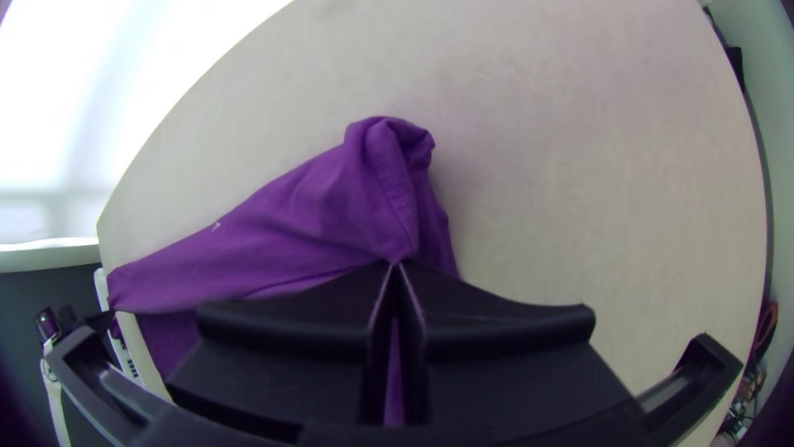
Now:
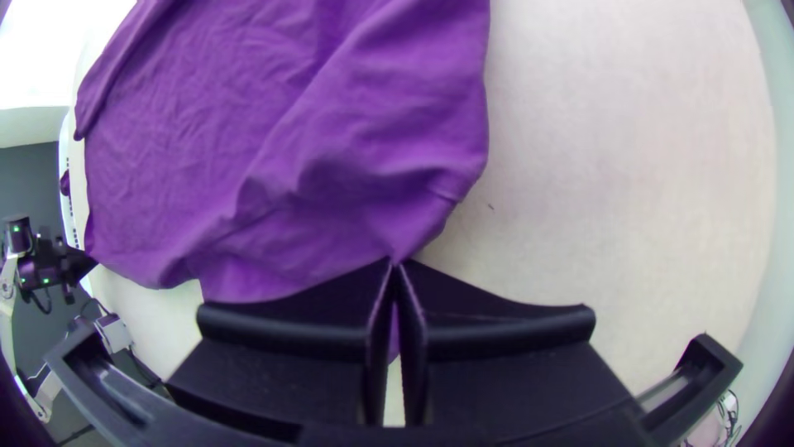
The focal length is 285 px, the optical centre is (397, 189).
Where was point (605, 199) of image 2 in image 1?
out of view
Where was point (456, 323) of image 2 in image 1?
on the gripper
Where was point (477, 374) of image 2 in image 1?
on the gripper
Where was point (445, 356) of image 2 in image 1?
on the gripper
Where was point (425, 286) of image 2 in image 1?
on the gripper
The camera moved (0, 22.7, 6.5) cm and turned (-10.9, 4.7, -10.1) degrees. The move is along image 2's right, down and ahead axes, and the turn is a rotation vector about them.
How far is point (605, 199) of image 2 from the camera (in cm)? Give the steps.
Match in image 1: out of view, so can't triangulate
Estimated depth: about 11.4 cm
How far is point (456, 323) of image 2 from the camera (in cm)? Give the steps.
Match in image 1: it moves with the camera, so can't triangulate
Estimated depth: about 4.2 cm
